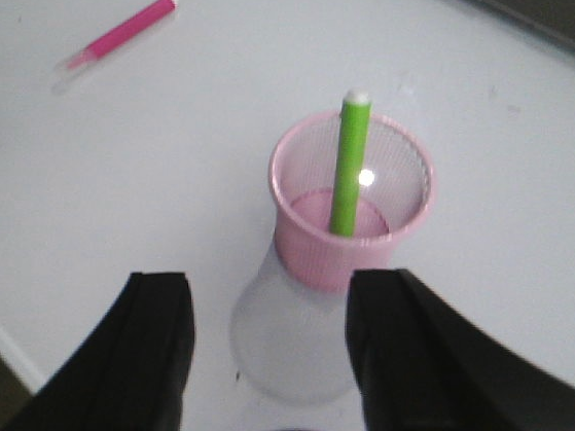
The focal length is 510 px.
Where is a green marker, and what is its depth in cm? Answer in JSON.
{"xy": [356, 109], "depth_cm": 26.9}
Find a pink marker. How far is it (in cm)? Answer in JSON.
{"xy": [72, 66], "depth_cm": 44.7}
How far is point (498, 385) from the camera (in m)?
0.072
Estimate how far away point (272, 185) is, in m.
0.269
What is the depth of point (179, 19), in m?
0.475
